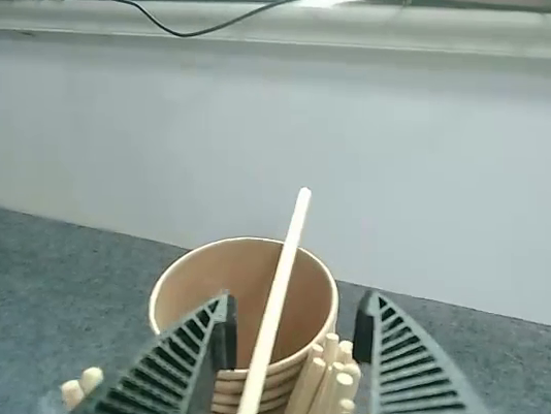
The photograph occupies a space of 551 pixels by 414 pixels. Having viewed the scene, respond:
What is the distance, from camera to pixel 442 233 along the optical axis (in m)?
0.42

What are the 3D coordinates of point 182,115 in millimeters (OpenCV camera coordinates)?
(-95, -94, 478)

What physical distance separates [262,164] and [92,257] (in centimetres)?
23.2

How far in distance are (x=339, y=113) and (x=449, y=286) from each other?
19.3cm

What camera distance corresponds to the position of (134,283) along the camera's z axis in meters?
0.49

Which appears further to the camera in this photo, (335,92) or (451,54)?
(335,92)

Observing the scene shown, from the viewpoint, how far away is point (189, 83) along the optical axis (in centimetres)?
45.8

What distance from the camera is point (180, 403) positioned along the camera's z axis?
0.288 ft

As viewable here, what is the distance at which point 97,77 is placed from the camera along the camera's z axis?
19.73 inches

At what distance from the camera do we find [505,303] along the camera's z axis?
16.75 inches

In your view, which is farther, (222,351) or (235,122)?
(235,122)

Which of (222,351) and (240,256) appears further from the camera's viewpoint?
(240,256)

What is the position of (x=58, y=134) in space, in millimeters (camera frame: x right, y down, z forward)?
(-260, -86, 561)

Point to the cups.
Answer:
(180, 297)

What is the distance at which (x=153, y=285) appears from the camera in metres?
0.48

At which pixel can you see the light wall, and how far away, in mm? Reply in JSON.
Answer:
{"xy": [242, 123], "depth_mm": 453}

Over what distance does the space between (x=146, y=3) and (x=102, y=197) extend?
248 millimetres

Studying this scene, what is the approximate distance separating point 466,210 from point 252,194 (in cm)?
20.7

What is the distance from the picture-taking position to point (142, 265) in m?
0.52
